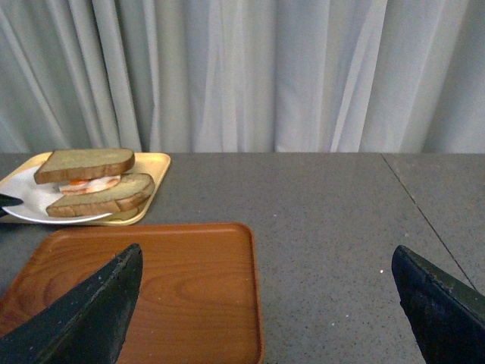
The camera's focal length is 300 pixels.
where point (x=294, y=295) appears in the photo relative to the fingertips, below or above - Below
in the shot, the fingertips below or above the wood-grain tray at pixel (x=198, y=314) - Above
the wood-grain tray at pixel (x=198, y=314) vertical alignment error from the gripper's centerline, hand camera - Down 23.3 cm
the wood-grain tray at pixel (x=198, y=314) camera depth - 34.8 cm
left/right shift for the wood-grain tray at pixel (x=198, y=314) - Left 6.0 cm
